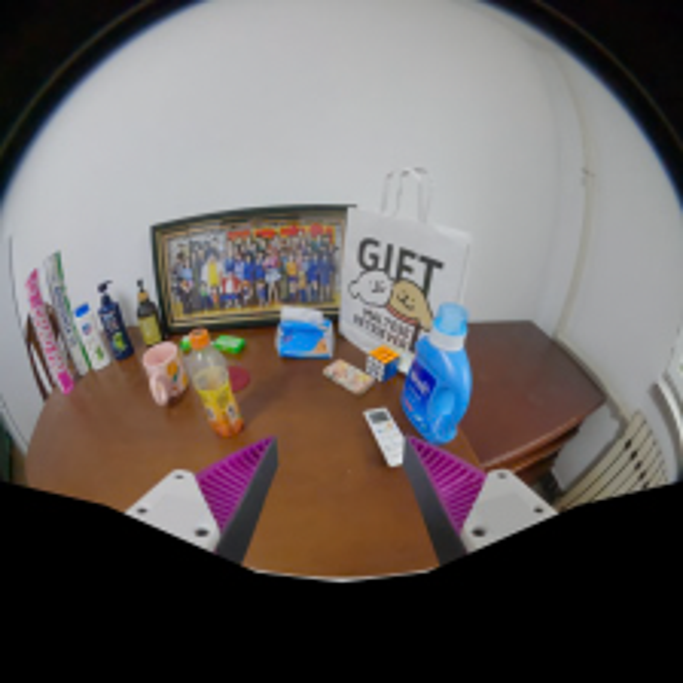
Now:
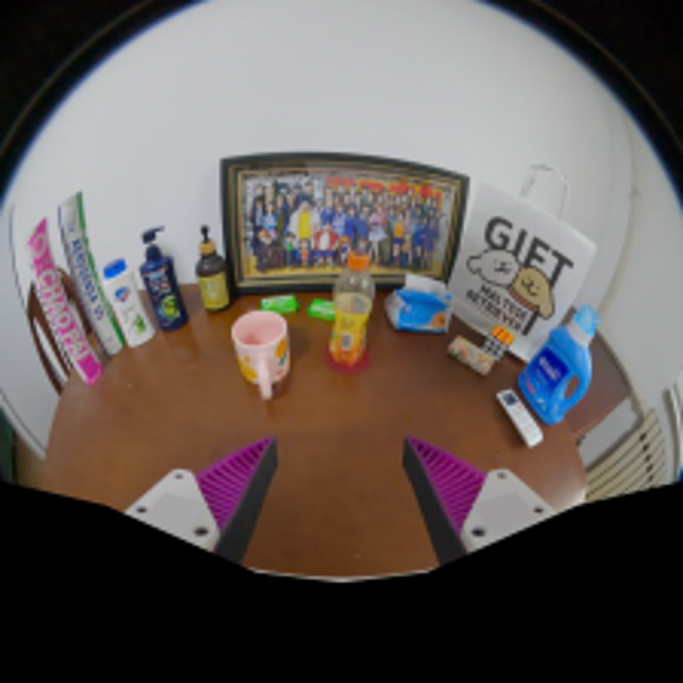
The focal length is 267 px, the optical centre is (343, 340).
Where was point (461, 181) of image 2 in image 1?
[345, 212]
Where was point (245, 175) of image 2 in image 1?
[169, 237]
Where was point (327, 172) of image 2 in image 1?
[228, 227]
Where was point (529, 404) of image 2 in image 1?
[409, 422]
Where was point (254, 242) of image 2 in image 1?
[178, 291]
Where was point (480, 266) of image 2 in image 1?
[359, 290]
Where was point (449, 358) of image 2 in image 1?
[325, 380]
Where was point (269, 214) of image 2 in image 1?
[187, 268]
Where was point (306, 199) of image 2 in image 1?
[212, 252]
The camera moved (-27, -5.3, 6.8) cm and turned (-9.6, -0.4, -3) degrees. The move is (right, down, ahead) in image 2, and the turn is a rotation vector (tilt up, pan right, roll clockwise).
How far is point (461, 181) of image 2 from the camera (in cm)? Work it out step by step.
Same point in image 1: (345, 212)
Lens distortion: too large to triangulate
Depth by eye ≈ 55.8 cm
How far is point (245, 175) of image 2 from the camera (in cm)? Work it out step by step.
Same point in image 1: (169, 237)
Lens distortion: too large to triangulate
Depth by eye ≈ 49.1 cm
